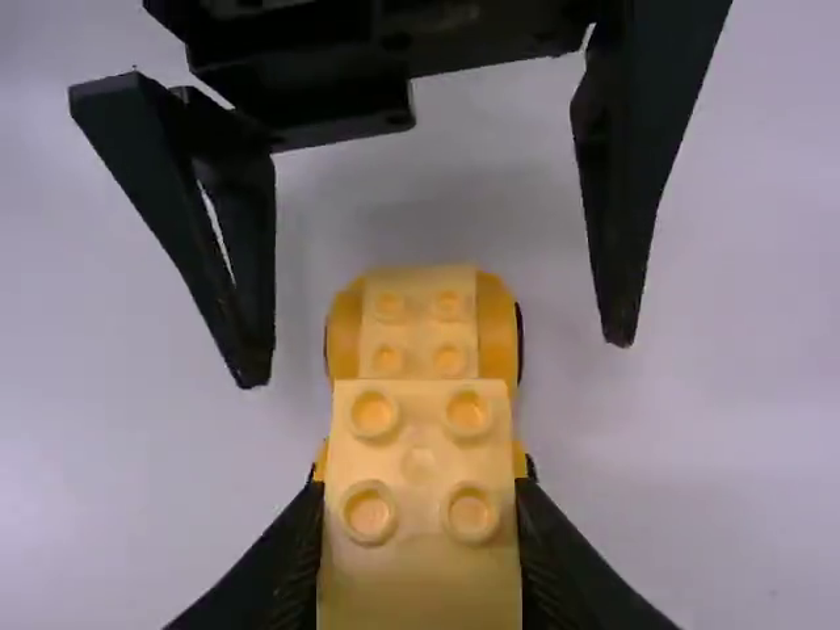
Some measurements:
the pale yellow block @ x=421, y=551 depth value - 8.0 cm
